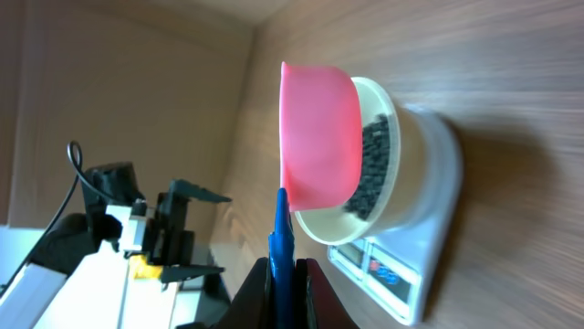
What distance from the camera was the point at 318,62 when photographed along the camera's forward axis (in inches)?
22.33

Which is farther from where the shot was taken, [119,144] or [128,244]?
[119,144]

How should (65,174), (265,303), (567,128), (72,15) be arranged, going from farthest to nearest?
(65,174) > (72,15) > (567,128) > (265,303)

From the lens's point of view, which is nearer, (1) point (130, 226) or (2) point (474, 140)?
(2) point (474, 140)

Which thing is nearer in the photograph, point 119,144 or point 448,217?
point 448,217

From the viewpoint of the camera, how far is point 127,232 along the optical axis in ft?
1.116

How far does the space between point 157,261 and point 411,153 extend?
1.163 ft

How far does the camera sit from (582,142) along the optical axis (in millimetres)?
210

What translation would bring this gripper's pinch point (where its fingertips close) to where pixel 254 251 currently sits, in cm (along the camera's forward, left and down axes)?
(61.5, 8.3, 17.5)

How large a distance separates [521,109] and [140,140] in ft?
3.127

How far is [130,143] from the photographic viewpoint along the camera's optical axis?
0.921 meters

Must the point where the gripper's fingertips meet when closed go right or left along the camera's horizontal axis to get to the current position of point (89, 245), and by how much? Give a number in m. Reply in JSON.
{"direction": "left", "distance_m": 0.280}

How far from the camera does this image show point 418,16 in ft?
1.188

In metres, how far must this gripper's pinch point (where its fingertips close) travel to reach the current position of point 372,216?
0.159

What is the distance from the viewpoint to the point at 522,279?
8.98 inches

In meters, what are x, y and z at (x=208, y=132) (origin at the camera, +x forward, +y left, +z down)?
(1.005, 0.273, -0.108)

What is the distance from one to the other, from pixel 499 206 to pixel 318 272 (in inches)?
9.50

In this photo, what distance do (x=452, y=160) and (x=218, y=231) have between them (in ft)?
2.858

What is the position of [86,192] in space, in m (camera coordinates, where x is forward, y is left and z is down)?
(0.418, 0.289, 0.040)

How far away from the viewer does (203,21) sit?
0.925m

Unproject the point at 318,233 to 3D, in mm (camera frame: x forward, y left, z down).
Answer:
(314, -32, 74)

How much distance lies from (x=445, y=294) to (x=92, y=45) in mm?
1004

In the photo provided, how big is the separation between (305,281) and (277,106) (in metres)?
0.656

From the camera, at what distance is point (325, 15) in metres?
0.574

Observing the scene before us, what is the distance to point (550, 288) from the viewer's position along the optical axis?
213 millimetres

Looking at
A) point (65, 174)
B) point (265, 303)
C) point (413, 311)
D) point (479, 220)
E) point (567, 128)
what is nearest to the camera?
point (265, 303)

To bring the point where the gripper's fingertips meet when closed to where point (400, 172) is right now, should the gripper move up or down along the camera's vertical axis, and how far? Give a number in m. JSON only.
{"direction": "up", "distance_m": 0.028}
